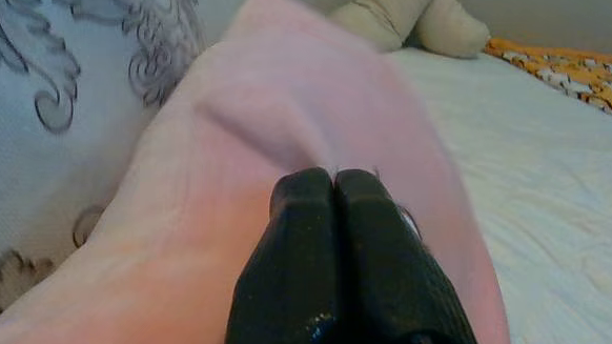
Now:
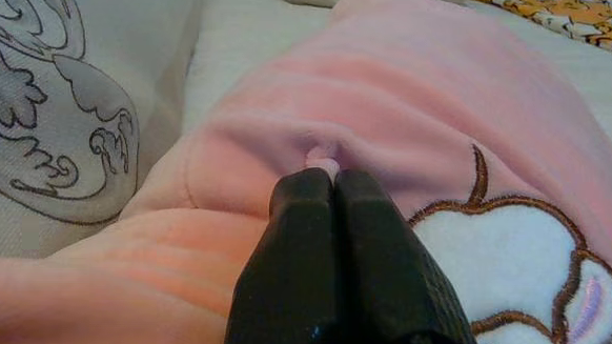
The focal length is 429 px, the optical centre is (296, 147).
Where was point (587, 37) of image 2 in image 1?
[579, 94]
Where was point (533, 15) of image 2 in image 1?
[537, 71]
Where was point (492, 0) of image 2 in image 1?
[503, 55]
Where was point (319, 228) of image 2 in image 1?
on the gripper
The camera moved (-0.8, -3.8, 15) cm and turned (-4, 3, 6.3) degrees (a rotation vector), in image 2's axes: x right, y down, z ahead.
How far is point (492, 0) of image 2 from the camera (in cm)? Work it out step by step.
In image 1: (503, 55)
Lens distortion: small
Corrected for the turn = (503, 55) rotated by (4, -3, -6.3) degrees = (467, 5)
Parallax in x = 467 - 492 = -25 px
Pixels from centre = 467 - 296 = 171 px
Depth = (focal length * move right - pixels from centre * move ahead) / parallax = (429 * (-0.8) - 171 * 15) / (-25) = (-343.2 - 2565) / (-25) = -2908.2 / (-25) = 116.3 cm
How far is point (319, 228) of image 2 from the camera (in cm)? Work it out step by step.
In image 1: it moves with the camera, so can't triangulate
Estimated depth ~ 7.0 cm
